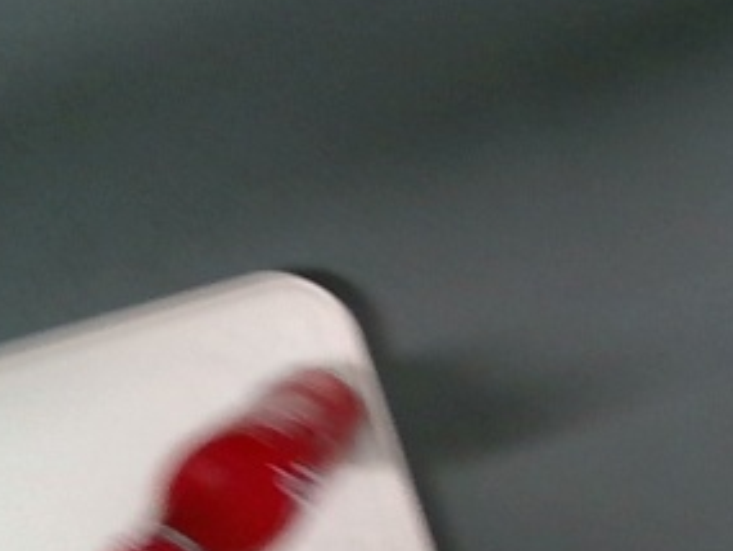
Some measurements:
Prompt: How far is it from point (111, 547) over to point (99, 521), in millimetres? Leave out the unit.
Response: 14

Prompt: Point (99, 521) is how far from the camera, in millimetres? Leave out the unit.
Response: 498

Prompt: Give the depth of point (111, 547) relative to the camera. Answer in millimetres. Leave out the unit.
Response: 497

